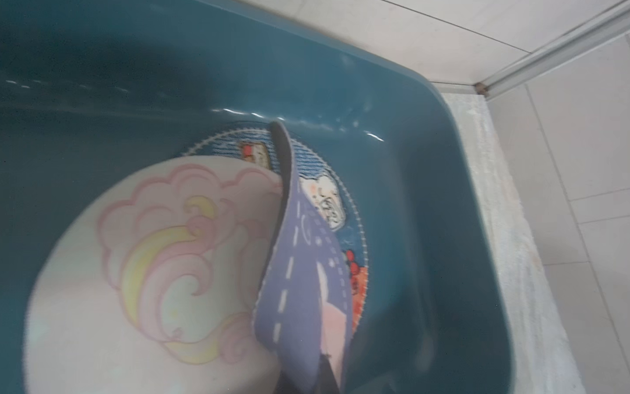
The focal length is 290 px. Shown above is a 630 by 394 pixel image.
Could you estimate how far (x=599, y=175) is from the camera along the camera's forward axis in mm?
463

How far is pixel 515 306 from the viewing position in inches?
15.41

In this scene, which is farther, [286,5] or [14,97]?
[286,5]

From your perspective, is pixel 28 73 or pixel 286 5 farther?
pixel 286 5

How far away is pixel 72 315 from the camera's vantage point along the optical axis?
0.444ft

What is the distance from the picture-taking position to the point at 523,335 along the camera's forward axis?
38.6 cm

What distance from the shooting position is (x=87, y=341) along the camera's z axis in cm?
13.5

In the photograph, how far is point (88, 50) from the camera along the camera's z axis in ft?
0.479

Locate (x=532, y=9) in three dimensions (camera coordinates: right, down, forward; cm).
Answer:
(23.8, -19.2, 32.3)

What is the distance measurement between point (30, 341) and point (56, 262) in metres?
0.032

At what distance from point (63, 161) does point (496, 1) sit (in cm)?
37.2

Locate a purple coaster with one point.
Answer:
(303, 284)

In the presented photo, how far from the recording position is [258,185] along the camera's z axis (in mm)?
199

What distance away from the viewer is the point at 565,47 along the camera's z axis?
45.4 cm

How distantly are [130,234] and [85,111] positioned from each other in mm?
69

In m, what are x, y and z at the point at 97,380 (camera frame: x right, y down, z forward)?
(-0.100, 0.078, 0.134)

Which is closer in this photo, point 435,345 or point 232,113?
point 232,113

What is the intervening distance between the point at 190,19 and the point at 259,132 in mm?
83
